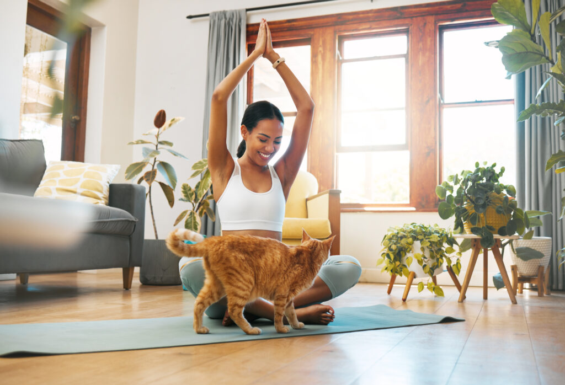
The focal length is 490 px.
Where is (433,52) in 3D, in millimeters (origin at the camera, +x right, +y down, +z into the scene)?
(1364, -1269, 4402)

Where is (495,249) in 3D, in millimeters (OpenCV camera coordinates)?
(1235, 331, 2820)

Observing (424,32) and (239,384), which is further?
(424,32)

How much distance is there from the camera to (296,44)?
4.94 meters

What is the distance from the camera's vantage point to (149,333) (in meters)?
1.61

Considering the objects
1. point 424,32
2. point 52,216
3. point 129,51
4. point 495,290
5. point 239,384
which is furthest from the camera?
point 129,51

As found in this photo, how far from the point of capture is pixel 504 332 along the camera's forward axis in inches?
68.9

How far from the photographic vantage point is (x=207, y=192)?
13.0 ft

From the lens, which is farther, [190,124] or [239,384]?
[190,124]

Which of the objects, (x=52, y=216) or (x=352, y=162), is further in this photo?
(x=352, y=162)

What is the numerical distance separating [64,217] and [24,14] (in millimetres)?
1068

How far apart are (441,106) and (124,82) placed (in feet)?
10.6

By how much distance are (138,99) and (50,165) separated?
205cm

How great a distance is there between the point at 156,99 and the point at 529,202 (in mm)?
3742

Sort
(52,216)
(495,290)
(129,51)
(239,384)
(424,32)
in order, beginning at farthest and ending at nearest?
(129,51)
(424,32)
(495,290)
(52,216)
(239,384)

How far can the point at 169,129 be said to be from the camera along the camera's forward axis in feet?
16.9

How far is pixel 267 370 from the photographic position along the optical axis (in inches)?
44.7

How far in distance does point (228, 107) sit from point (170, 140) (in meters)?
0.85

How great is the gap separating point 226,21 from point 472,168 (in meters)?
2.78

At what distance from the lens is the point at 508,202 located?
2760mm

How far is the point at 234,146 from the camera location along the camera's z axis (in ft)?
15.5

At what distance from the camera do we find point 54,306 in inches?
92.4

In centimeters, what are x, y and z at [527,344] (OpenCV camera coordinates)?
(77, 48, 153)
